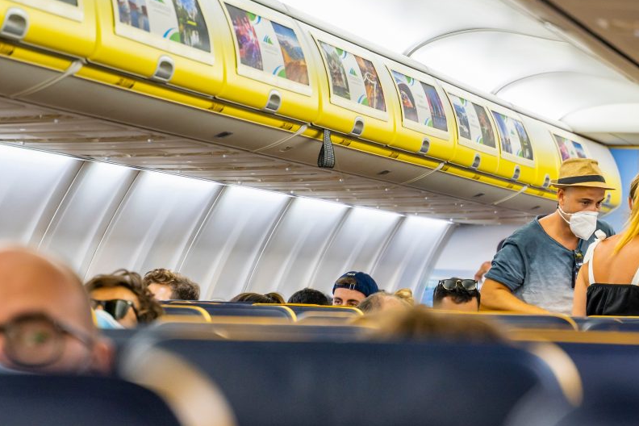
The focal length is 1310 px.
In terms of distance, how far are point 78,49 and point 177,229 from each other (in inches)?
444

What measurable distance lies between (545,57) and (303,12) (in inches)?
305

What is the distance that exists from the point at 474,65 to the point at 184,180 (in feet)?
20.5

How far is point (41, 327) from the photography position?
2917 mm

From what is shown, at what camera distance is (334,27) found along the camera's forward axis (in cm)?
1872

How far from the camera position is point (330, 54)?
57.8 feet

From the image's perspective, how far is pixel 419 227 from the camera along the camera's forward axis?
32.3 metres

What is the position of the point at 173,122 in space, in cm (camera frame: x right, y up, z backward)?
(-159, 99, -1434)

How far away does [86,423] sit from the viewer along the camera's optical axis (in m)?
1.46

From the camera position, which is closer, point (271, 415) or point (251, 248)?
point (271, 415)

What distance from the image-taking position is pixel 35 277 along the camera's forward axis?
2973 mm

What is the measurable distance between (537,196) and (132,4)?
1546cm

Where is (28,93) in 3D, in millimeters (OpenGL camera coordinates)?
(-2660, 1100, -12145)

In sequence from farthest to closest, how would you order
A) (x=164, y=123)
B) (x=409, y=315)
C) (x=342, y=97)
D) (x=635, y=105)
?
(x=635, y=105) → (x=342, y=97) → (x=164, y=123) → (x=409, y=315)

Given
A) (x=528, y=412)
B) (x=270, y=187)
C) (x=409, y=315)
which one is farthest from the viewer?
(x=270, y=187)

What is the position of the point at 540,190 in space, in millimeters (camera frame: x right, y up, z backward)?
(4539, 453, -26771)

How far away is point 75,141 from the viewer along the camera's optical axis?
16.3 m

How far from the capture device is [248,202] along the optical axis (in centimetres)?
2465

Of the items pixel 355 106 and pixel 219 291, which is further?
pixel 219 291

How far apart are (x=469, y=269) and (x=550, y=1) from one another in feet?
86.1

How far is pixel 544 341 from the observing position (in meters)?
3.24

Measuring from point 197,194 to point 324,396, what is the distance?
20.6 m

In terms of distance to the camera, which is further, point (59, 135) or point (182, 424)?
point (59, 135)
